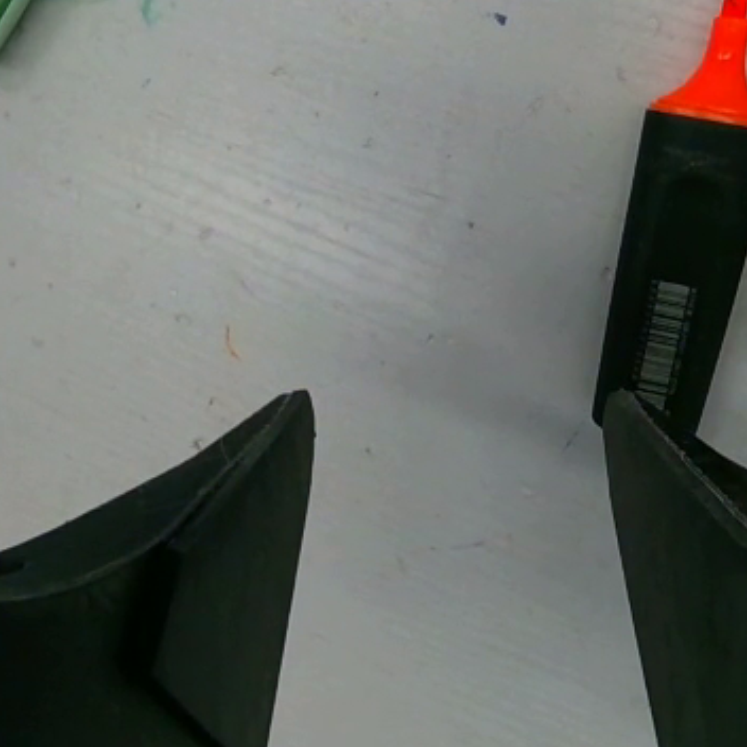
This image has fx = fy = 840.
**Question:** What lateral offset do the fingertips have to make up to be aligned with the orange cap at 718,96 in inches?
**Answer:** 2.1 in to the right.

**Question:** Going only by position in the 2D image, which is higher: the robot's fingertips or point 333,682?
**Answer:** The robot's fingertips.

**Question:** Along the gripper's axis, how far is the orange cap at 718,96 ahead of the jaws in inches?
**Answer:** 2.1 in.

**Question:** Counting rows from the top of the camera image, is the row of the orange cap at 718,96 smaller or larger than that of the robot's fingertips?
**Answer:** Smaller.

